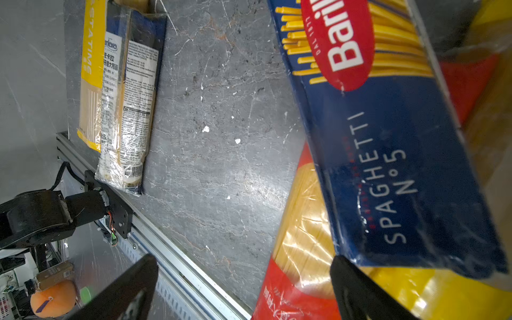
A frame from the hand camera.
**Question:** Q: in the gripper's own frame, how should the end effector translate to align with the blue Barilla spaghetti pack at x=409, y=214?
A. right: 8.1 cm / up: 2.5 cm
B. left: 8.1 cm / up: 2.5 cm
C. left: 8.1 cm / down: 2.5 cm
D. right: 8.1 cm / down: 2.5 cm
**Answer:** A.

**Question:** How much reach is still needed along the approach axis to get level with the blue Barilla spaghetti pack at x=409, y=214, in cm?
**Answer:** 0.7 cm

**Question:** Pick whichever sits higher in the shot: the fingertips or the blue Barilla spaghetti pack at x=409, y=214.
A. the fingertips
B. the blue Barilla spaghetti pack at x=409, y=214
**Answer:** B.

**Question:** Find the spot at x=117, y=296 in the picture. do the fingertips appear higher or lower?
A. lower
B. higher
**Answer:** B.

